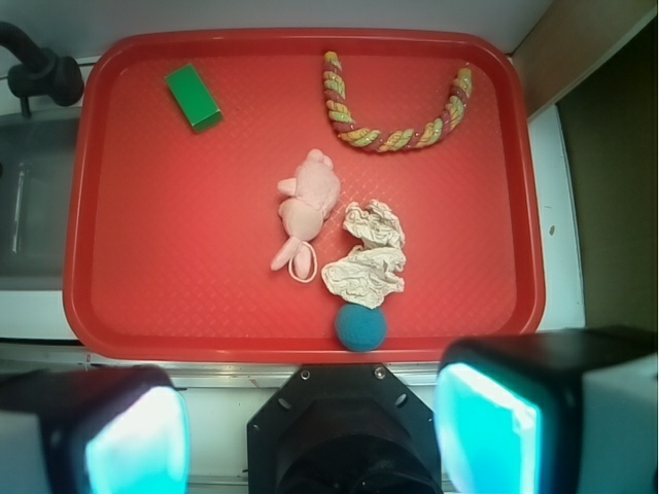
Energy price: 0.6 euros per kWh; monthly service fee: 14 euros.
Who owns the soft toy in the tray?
I can't tell from the photo who owns it.

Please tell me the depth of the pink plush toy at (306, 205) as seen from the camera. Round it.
27 centimeters

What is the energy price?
0.6 euros per kWh

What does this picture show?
A red tray seen from above holds a green block, a twisted multicoloured rope, a pink soft toy, some crumpled whitish material and a blue ball, with parts of a gripper at the bottom edge.

